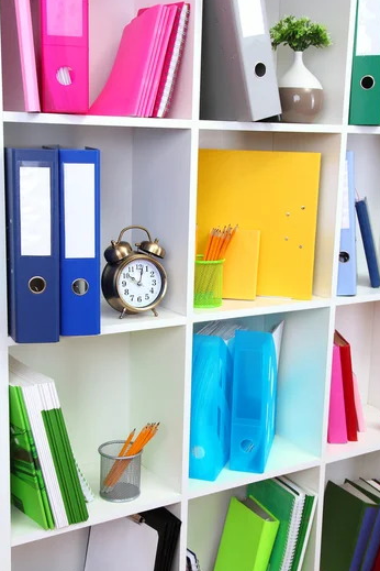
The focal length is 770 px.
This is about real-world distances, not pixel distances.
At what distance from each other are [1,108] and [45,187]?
15cm

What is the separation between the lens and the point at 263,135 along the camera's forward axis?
196 cm

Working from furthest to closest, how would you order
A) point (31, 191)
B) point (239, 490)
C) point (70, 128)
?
point (239, 490)
point (70, 128)
point (31, 191)

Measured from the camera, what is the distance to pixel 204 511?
2.04 m

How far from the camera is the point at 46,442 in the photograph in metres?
1.46

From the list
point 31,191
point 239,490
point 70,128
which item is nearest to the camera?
point 31,191

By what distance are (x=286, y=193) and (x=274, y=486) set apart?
745mm

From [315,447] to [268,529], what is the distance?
0.23 m

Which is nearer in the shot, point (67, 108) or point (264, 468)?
point (67, 108)

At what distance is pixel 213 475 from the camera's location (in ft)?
5.69

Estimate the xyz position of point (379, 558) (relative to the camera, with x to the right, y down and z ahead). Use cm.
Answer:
(51, 74, 208)

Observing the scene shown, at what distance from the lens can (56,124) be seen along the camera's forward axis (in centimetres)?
165

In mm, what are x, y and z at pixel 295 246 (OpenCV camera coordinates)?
(246, -89, 1797)

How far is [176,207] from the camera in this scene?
5.23 ft

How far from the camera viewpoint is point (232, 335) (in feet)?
6.08

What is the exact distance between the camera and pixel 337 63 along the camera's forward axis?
1.74 metres

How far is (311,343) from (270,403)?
180 millimetres

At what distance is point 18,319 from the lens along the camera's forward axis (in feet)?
4.47

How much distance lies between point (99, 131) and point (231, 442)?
77 cm

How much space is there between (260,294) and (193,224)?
35cm

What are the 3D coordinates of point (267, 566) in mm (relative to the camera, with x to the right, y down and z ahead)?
(194, 701, 1923)
